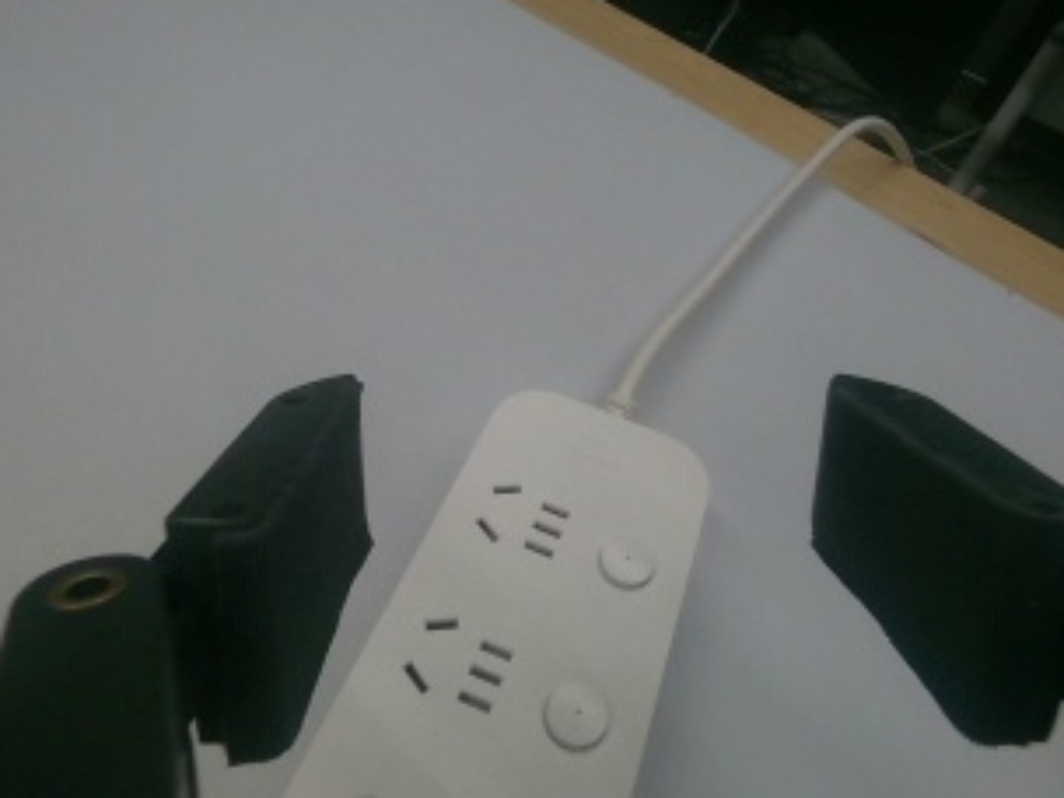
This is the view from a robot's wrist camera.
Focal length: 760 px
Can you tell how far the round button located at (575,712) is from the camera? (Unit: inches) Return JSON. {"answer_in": 6.7}
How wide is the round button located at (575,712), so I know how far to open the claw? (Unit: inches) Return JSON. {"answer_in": 0.6}
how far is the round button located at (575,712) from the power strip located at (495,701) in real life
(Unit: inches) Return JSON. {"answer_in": 0.7}
